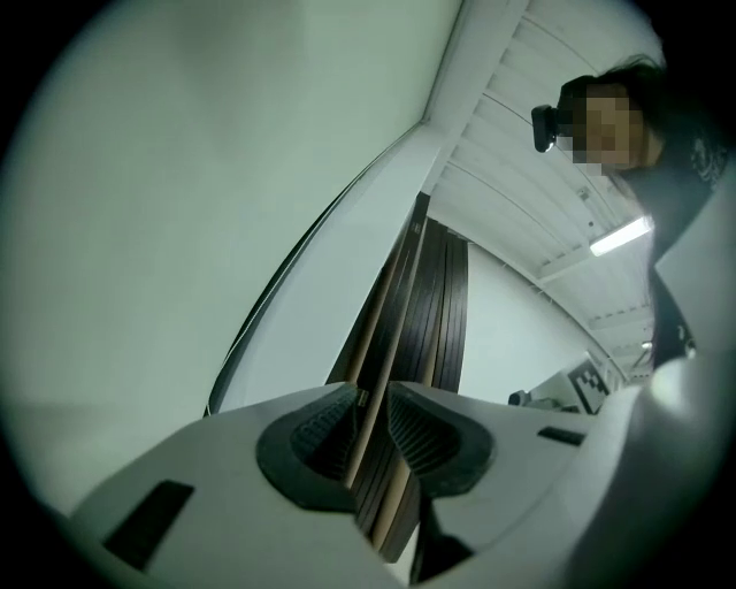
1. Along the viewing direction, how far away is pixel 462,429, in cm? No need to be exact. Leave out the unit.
5
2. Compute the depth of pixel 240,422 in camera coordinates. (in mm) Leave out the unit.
48
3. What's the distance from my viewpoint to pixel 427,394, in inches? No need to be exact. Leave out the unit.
3
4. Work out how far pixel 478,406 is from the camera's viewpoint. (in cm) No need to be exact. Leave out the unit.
6
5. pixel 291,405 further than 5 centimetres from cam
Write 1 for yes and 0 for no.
1
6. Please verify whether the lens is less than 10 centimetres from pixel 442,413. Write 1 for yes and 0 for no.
1
